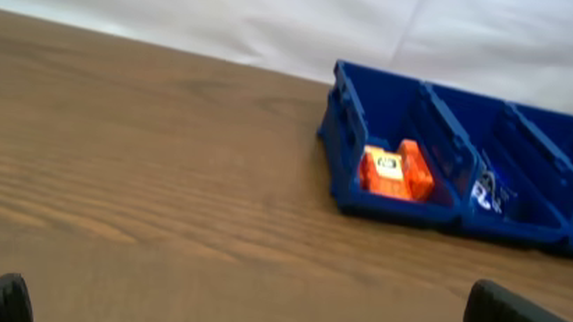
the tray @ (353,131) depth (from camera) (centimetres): 40
